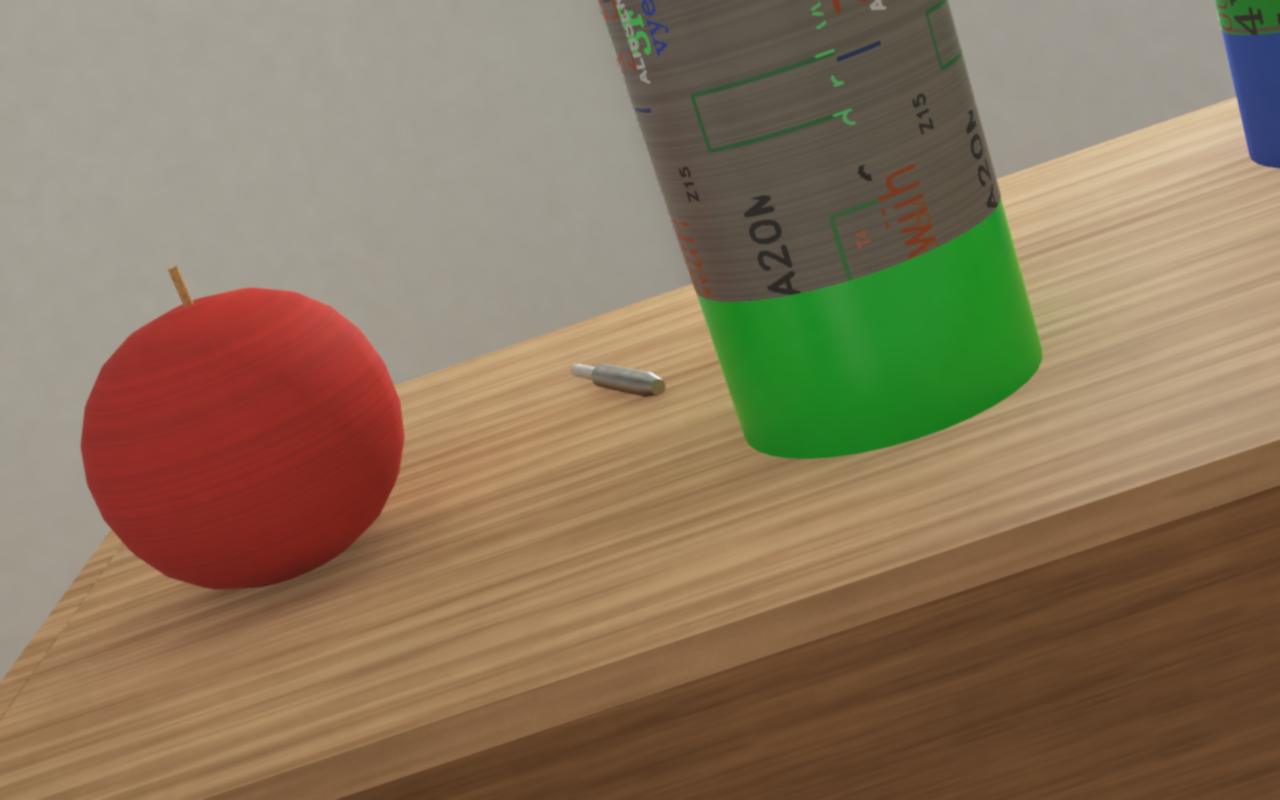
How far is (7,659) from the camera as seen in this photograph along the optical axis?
3.81m

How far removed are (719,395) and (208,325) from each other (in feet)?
0.45

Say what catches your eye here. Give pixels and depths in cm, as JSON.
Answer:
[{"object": "plug", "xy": [621, 379], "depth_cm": 46.3}]

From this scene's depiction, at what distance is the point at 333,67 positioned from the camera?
14.497 feet

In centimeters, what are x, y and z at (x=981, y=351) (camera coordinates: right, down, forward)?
(7.7, -1.1, 36.0)

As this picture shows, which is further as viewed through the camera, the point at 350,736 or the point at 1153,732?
the point at 1153,732

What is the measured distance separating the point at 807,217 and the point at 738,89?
0.03m

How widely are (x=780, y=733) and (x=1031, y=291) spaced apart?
24.9 centimetres

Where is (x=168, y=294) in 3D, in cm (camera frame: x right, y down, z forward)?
(-120.9, -27.1, 408.8)

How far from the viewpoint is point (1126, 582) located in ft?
1.99

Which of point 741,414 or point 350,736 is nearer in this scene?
point 350,736

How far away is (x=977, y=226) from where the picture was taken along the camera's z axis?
357 mm

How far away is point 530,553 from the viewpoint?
0.37 meters

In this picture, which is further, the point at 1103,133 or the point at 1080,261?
the point at 1103,133

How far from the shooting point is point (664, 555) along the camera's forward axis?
0.34 m

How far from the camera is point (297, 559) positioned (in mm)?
391

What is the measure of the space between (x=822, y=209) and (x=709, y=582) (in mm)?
85

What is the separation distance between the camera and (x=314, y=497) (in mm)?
382
